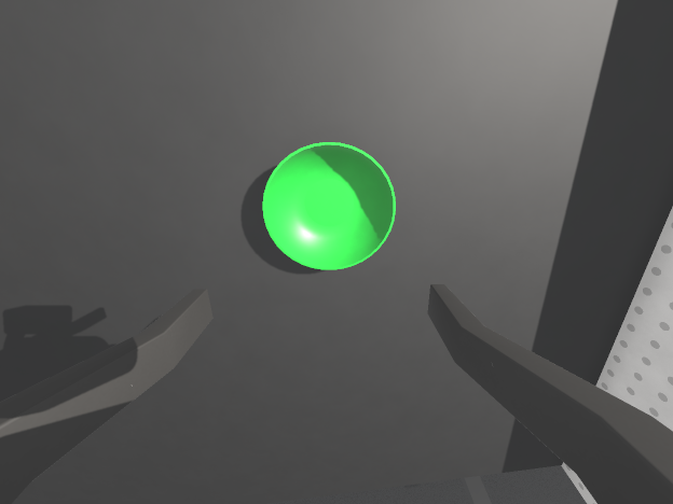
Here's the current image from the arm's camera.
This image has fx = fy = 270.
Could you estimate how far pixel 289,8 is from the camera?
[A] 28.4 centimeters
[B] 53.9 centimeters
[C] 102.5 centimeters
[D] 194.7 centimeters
A
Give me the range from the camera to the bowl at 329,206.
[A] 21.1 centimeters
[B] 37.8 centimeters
B
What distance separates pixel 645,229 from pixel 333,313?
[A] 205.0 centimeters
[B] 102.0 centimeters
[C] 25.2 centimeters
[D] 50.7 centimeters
D
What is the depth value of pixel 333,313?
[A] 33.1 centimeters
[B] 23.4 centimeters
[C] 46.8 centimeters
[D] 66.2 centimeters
C
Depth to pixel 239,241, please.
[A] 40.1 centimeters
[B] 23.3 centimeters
A
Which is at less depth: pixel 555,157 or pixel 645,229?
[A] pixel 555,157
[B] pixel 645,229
A
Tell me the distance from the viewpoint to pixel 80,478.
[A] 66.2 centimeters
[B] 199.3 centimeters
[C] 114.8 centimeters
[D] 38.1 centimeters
A
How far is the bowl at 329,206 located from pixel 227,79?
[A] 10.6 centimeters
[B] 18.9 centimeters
B
